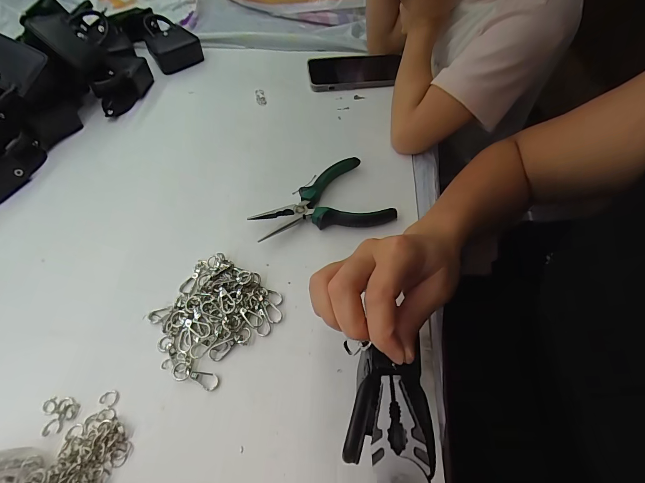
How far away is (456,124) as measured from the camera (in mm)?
386

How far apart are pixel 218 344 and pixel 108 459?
11.0 cm

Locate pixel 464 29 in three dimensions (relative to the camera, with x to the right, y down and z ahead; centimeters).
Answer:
(18.1, -27.0, 41.1)

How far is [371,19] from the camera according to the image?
629 mm

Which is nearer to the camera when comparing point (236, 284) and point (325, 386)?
point (325, 386)

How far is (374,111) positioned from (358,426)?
0.424m

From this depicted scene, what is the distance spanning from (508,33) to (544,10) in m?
0.035

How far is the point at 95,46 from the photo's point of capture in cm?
44.1

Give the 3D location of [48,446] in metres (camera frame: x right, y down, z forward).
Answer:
(-0.209, 0.156, 0.238)

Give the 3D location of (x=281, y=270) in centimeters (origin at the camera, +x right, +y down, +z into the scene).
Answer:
(-4.3, 3.0, 32.9)

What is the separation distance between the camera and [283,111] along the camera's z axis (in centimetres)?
46.6

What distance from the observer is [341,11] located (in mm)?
598

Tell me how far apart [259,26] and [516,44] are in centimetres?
51.1

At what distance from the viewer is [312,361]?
0.281 metres

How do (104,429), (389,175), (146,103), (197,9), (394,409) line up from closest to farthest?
(394,409) < (104,429) < (389,175) < (146,103) < (197,9)

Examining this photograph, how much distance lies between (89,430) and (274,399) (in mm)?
144

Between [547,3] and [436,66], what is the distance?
0.151 metres

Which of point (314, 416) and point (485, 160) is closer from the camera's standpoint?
point (314, 416)

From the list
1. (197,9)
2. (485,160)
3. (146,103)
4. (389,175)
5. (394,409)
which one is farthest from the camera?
(197,9)

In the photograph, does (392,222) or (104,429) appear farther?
(392,222)

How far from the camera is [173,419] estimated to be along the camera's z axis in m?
0.255

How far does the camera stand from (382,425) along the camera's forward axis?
6.82 inches

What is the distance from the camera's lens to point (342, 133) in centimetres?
45.6
